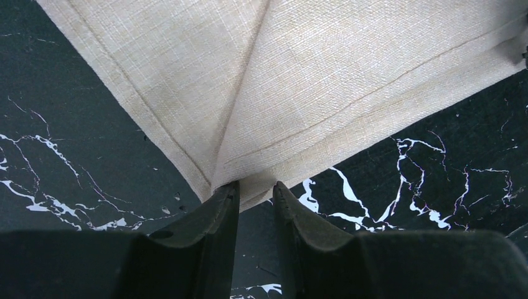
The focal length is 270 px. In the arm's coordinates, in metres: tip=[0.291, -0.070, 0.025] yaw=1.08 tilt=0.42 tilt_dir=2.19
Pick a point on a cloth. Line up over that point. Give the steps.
Cloth: at (263, 85)
Spot straight below the gripper: (254, 181)
Error right in the picture ≈ 0.005 m
Error up in the picture ≈ 0.054 m
Picture right, in the arm's axes = (cos(yaw), sin(yaw)) = (cos(1.08), sin(1.08)) = (0.471, 0.882)
Picture up, in the arm's axes = (-sin(yaw), cos(yaw)) = (-0.882, 0.471)
Move = error right × picture right + error up × picture up = 0.005 × (0.471, 0.882) + 0.054 × (-0.882, 0.471) = (-0.045, 0.030) m
Target = tip + move = (0.291, -0.070) + (-0.045, 0.030) = (0.246, -0.040) m
Distance to move = √((-0.045)² + 0.030²) = 0.054 m
Lined up to begin with (within 0.02 m)? 0.054 ≥ 0.02, so no
